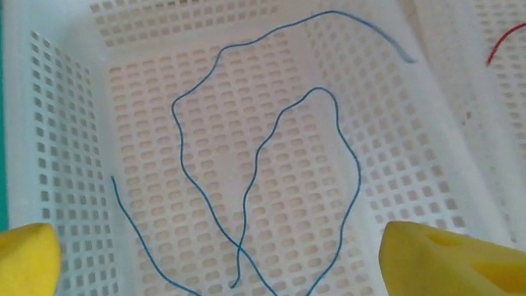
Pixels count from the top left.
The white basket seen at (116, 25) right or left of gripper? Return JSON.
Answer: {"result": "left"}
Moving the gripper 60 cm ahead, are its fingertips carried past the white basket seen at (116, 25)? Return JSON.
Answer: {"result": true}
